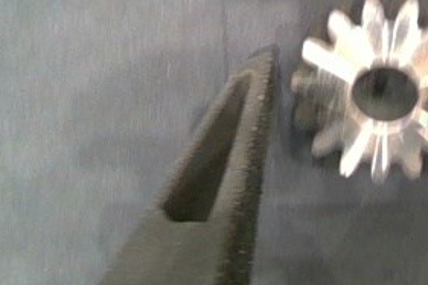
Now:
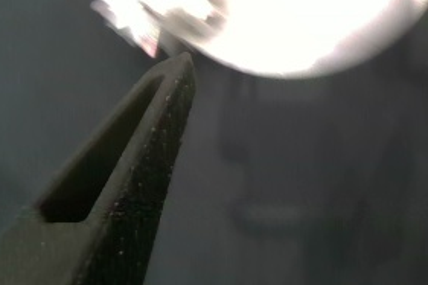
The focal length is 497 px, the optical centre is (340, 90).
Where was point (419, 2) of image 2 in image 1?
out of view
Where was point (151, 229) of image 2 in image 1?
on the gripper
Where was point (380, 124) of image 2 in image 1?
out of view
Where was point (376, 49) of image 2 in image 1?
out of view
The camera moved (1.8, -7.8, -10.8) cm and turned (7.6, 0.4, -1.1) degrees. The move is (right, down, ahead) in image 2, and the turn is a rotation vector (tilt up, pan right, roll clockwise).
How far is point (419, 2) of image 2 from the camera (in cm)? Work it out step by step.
Same point in image 1: out of view, so can't triangulate
Depth ≈ 21.6 cm
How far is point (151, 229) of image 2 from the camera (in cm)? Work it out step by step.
Same point in image 1: it moves with the camera, so can't triangulate
Depth ≈ 9.6 cm
